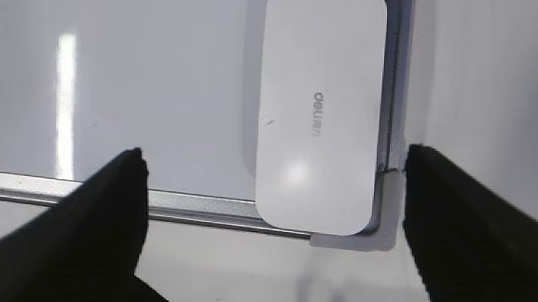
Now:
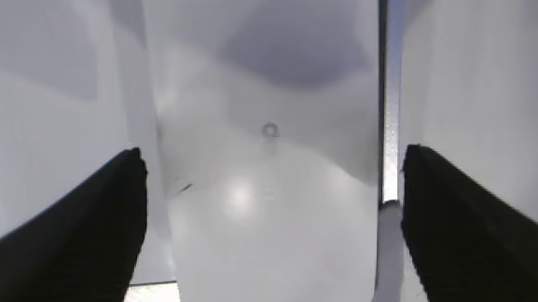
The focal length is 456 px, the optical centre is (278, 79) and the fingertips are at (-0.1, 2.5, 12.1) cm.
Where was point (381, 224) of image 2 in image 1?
[382, 180]
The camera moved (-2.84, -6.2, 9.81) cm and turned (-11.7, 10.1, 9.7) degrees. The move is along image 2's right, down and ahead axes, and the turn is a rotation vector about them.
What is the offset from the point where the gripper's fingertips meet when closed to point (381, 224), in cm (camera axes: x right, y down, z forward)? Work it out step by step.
In image 1: (382, 180)
Lens distortion: small
Without the rotation = (382, 180) rotated by (11.7, -10.1, -9.7) degrees = (306, 73)
Disparity in y = 73 − 224 = -151 px
Pixels from centre = 73 − 79 = -6 px
Depth = (focal length × move down − pixels from centre × move ahead) ÷ disparity = (456 × (-6.2) − (-6) × 9.81) ÷ (-151) = (-2827.2 − (-58.86)) ÷ (-151) = -2768.34 ÷ (-151) = 18.3 cm
Right of the camera = (x − centre x) × depth ÷ focal length = (381 − 278) × 18.3 ÷ 456 = 4.1 cm
Down from the camera = (y − centre y) × depth ÷ focal length = (224 − 79) × 18.3 ÷ 456 = 5.8 cm
Offset = (right, down, depth) − fingertips = (4.1, 5.8, 18.3) − (-0.1, 2.5, 12.1) = (4.2, 3.3, 6.2) cm
Would the fingertips close on that exact spot? no
